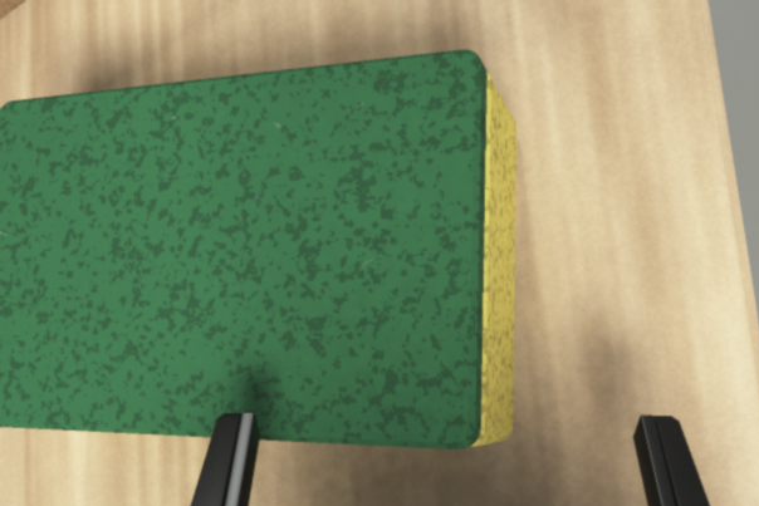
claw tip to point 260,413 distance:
3.3 cm.
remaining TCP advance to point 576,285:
3.7 cm.
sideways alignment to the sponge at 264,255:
3.2 cm left.
